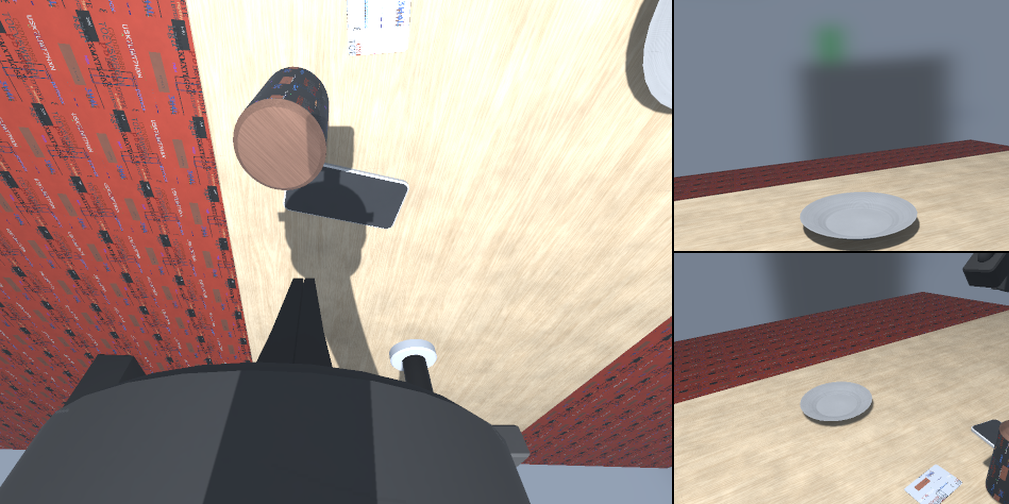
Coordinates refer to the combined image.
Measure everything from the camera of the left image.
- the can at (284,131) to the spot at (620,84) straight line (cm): 33.5
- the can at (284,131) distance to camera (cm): 20.3
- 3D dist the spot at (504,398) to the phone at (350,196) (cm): 68.5
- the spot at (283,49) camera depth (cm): 27.5
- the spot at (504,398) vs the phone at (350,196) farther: spot at (504,398)
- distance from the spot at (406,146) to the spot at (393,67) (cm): 7.8
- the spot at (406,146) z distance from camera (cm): 33.3
